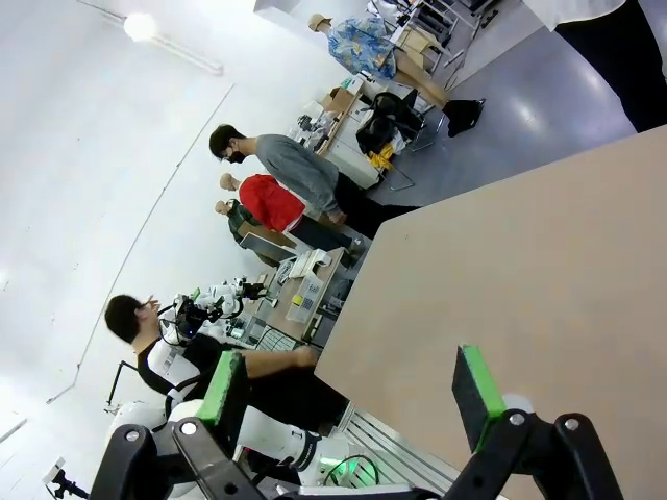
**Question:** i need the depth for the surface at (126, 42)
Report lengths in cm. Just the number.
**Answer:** 384.0

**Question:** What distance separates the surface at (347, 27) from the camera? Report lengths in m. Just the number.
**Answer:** 2.666

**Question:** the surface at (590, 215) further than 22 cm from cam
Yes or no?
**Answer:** Yes

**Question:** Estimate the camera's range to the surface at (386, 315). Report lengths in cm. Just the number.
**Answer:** 98.6

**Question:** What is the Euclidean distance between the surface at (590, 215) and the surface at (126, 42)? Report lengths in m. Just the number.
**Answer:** 5.354

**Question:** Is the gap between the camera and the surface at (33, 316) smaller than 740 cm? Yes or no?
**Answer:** Yes

